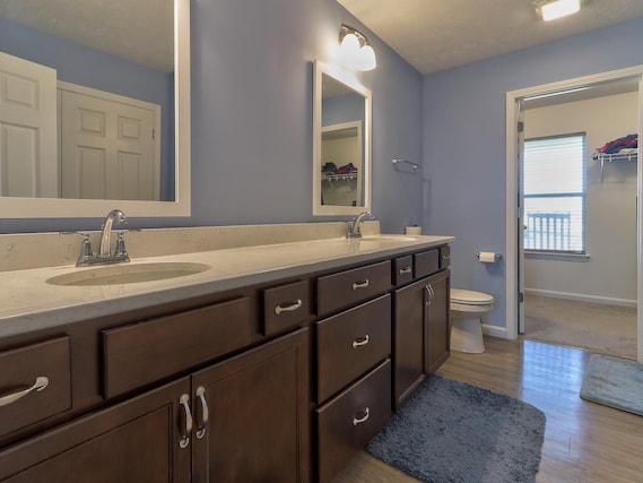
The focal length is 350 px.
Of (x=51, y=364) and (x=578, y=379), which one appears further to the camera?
(x=578, y=379)

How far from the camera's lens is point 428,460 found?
4.86 feet

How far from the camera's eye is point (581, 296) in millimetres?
4221

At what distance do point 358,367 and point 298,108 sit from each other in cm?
134

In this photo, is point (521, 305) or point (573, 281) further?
point (573, 281)

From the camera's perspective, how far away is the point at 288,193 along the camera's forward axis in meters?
1.86

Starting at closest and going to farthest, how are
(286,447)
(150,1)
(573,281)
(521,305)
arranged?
(286,447)
(150,1)
(521,305)
(573,281)

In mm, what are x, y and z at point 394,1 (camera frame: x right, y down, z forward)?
(448, -1472, 2193)

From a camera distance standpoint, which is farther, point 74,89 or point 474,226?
point 474,226

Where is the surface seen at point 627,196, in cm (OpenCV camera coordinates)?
(327, -48, 391)

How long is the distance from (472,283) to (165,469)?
9.65 ft

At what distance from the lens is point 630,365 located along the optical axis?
245 cm

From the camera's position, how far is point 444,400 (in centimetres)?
196

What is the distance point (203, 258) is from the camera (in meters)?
1.21

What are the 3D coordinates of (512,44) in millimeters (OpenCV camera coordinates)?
(1470, -1517, 2785)

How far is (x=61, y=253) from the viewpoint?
3.29ft

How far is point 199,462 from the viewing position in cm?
77

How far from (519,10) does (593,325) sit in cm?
277

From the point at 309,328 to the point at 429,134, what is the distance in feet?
9.04

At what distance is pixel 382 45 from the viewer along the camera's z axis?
106 inches

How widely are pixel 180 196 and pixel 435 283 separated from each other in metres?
1.46

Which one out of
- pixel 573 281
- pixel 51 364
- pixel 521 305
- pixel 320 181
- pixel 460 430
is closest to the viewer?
pixel 51 364

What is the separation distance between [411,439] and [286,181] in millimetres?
1366
